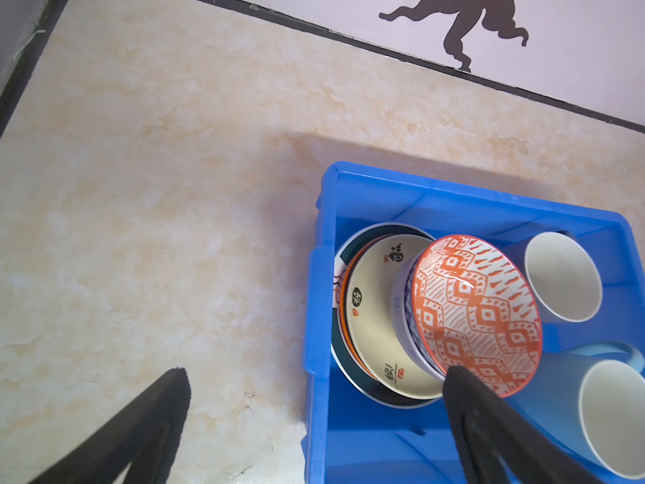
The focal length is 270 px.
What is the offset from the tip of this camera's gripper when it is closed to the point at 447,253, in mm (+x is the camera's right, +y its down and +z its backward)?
(113, -39, -146)

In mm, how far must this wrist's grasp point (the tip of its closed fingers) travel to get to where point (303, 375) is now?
209

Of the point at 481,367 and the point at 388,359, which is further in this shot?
the point at 388,359

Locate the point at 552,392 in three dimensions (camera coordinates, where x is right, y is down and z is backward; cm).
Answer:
(21.1, 12.9, -26.1)

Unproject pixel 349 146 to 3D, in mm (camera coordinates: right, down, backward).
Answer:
(36, -124, -370)

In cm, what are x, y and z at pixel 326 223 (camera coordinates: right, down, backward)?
(0.3, -1.5, -22.9)

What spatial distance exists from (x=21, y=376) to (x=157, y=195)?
186mm

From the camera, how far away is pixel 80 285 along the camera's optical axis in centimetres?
25.4

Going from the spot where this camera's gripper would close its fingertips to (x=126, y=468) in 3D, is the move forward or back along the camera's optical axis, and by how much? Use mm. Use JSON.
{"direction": "back", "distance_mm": 23}

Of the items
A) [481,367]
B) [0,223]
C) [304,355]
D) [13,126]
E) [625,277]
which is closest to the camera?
[304,355]

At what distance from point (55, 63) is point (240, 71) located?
0.209 metres

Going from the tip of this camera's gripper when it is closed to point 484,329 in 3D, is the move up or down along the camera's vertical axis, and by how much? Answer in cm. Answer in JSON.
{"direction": "down", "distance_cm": 2.3}

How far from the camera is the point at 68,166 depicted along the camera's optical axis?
0.903 ft

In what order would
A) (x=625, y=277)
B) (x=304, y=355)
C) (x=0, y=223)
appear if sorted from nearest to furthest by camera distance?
(x=304, y=355), (x=0, y=223), (x=625, y=277)

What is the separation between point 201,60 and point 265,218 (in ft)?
0.725

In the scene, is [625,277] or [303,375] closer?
[303,375]

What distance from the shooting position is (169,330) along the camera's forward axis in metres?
0.264

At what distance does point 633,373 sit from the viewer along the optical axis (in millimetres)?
252

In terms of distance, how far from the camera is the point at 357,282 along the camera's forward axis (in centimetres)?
28.5

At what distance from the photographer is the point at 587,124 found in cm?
51.5

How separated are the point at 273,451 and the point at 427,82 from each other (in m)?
0.512

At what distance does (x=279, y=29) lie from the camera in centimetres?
39.0

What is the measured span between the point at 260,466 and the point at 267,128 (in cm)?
34.6

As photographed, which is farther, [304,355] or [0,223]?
[0,223]

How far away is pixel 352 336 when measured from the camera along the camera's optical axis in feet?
0.860

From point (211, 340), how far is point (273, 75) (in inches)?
12.85

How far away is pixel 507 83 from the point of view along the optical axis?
0.516 metres
